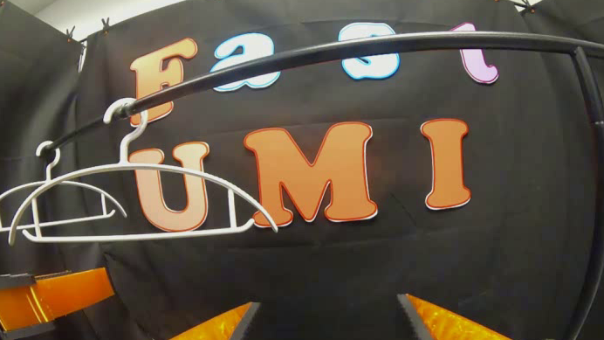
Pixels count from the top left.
Distance from the spot at column 190, row 167 to the spot at column 228, row 250? Measure in inches. Number only. 12.2
What distance is the spot at column 525, row 231 from the camera at? Measure in inches. Number only. 29.8
The spot at column 118, row 107 — depth? Measure in inches. Number only. 12.2
Depth reading at the spot at column 228, row 250? Measure in inches. Number only. 32.1
What is the depth value of the spot at column 345, row 277? Measure in inches. Number only. 31.3
